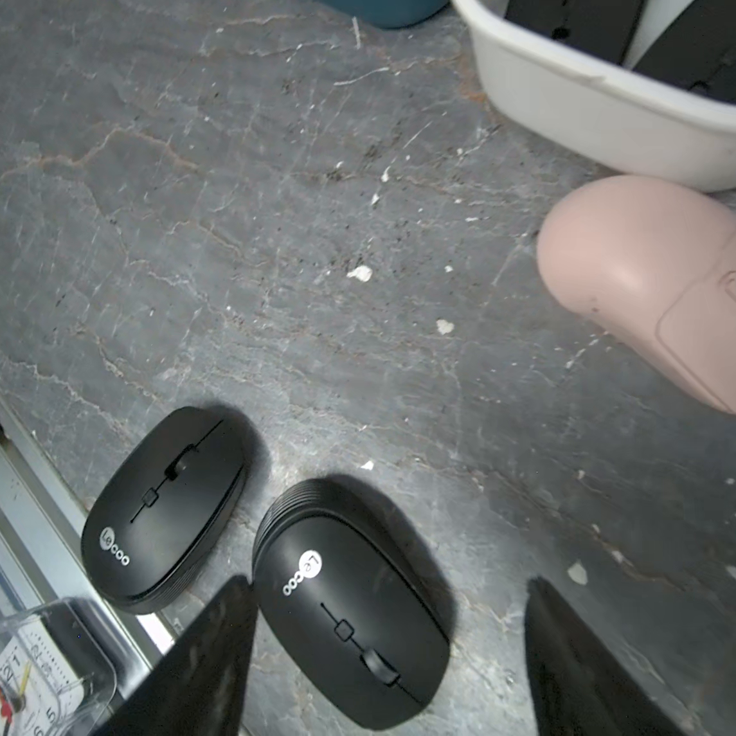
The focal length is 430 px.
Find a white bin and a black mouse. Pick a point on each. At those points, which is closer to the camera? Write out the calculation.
White bin: at (628, 121), depth ≈ 15.4 cm
Black mouse: at (161, 512), depth ≈ 20.1 cm
Depths: 15.4 < 20.1
Closer: white bin
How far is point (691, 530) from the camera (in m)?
0.170
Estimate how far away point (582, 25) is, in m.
0.184
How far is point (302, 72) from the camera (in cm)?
25.5
